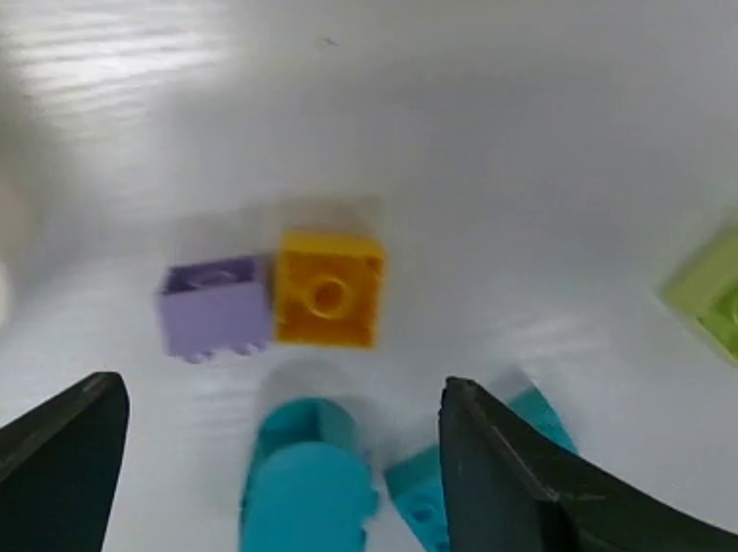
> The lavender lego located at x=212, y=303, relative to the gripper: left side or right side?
Left.
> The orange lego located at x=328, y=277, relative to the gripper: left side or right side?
Right.
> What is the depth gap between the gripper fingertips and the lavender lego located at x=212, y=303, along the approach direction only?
5.9 cm.
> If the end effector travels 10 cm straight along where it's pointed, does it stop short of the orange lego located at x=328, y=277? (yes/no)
No.
